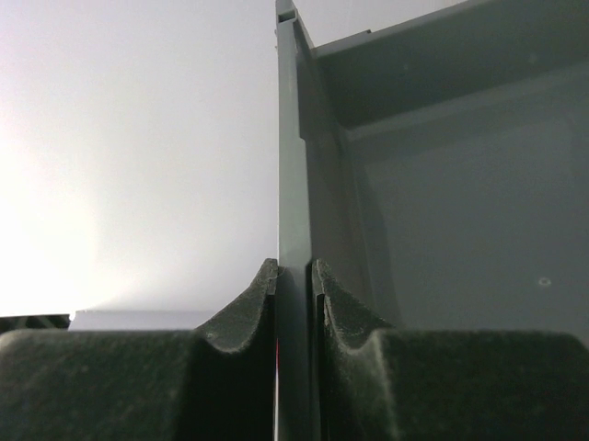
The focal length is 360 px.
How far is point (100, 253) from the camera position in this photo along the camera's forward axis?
785 mm

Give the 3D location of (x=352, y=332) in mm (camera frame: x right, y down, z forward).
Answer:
(10, 22, 73)

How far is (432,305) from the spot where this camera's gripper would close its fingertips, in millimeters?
128

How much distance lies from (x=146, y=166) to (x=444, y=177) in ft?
1.708

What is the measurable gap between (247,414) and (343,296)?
0.043 m

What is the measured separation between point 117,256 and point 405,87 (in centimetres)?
73.8

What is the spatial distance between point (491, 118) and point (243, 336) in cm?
27.5

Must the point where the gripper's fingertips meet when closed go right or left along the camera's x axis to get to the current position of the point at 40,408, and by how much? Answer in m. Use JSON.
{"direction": "left", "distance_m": 0.021}

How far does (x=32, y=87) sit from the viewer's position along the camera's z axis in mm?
517

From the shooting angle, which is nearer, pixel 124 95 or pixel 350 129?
pixel 350 129

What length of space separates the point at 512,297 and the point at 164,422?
9.59 inches

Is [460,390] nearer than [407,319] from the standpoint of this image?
Yes

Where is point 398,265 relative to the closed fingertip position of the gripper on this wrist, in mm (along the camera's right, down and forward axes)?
(70, 12, 102)

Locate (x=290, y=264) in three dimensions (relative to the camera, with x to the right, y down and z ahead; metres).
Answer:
(-0.004, 0.014, 0.132)

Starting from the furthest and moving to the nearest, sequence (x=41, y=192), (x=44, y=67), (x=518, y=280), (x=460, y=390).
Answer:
(x=41, y=192)
(x=44, y=67)
(x=518, y=280)
(x=460, y=390)

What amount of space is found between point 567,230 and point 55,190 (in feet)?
2.452

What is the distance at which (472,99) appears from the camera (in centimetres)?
28.1

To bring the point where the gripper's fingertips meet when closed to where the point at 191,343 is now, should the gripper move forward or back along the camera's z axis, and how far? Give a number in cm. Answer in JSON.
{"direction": "back", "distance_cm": 11.2}

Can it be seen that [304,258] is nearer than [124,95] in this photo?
Yes

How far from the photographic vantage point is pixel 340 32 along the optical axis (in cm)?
46.4

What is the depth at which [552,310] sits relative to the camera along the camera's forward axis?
0.216 metres

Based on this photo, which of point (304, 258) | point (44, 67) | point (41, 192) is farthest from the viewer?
point (41, 192)

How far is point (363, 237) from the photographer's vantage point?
26.5 cm

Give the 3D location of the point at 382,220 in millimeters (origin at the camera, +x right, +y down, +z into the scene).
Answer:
(60, -3, 266)

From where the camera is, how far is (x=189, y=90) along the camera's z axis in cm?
52.8

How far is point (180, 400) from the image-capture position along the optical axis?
34 millimetres

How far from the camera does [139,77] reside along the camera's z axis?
1.680 ft
